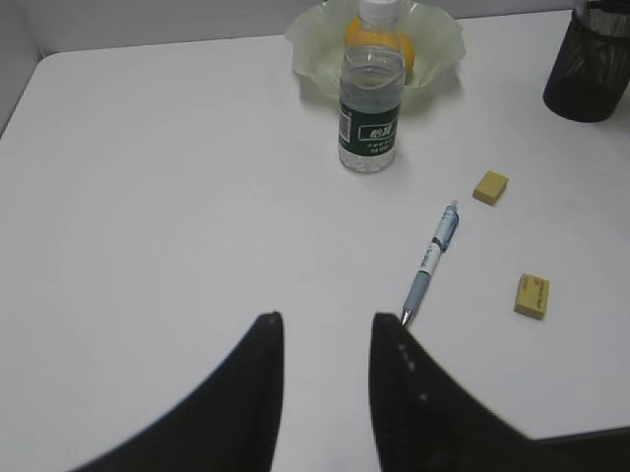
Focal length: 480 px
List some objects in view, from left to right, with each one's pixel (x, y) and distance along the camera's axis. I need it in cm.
1. pale green bowl: [317, 35]; 62.0 cm
2. clear plastic water bottle: [373, 71]; 42.0 cm
3. orange fruit: [407, 41]; 58.7 cm
4. blue pen: [444, 232]; 43.8 cm
5. small yellow block: [488, 191]; 46.5 cm
6. small yellow block: [533, 292]; 38.9 cm
7. black mesh cup: [590, 76]; 51.4 cm

